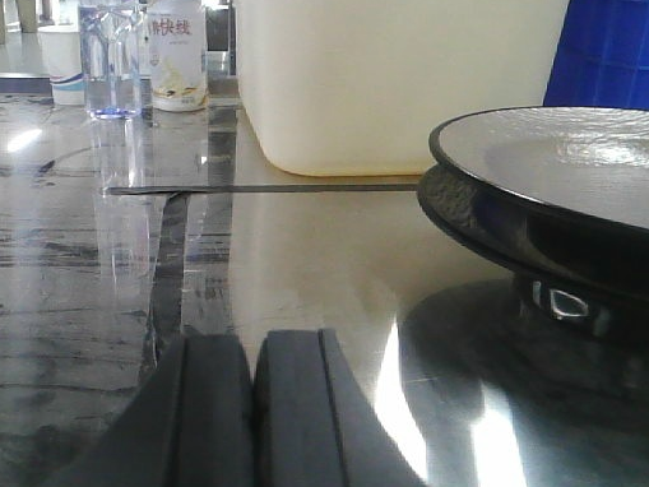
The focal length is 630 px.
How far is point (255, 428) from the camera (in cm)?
8.7
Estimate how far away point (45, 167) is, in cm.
50.9
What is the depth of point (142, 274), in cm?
33.8
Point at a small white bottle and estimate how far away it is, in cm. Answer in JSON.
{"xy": [177, 26], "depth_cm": 66.7}
